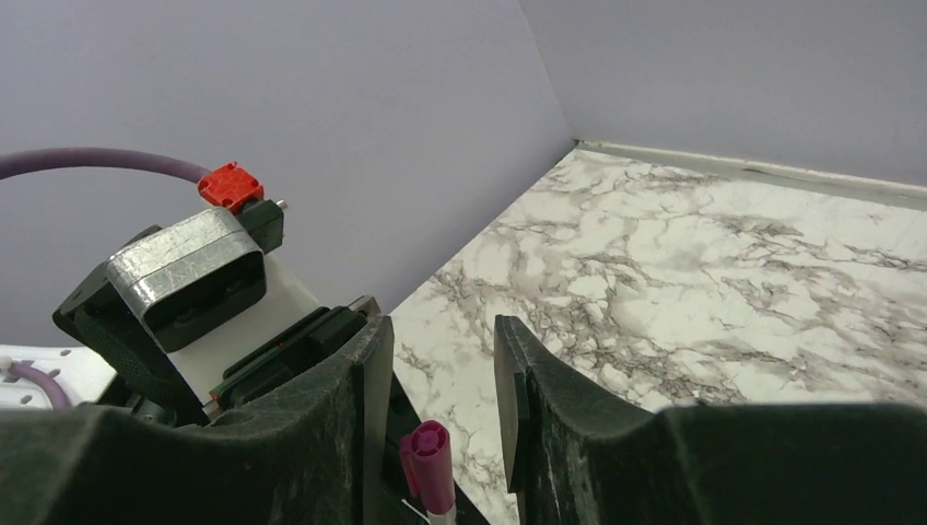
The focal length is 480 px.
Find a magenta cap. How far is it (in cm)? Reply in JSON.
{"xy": [426, 443], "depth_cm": 13.2}
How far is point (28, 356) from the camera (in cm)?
29.6
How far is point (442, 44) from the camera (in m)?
0.74
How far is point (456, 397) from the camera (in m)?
0.59
